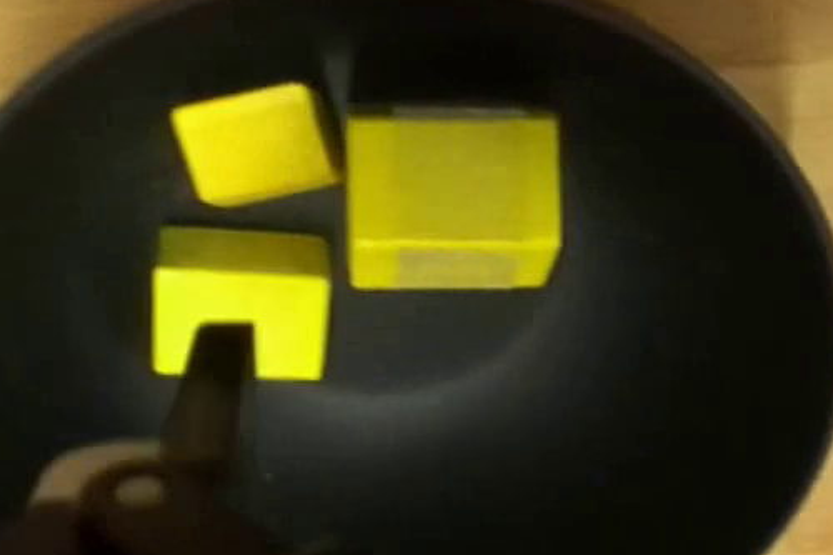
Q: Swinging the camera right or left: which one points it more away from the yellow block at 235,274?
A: right
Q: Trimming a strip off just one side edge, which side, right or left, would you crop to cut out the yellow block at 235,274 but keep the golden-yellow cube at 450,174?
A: left
